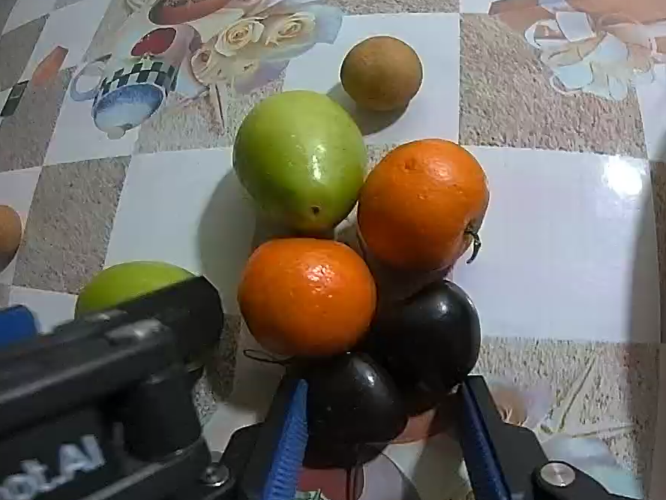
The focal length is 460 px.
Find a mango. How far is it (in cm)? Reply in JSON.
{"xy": [301, 160], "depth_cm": 11.1}
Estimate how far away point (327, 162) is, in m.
0.112
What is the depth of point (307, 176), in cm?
11.0
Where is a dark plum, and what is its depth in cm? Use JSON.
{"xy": [343, 416], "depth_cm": 11.6}
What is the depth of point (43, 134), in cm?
19.1
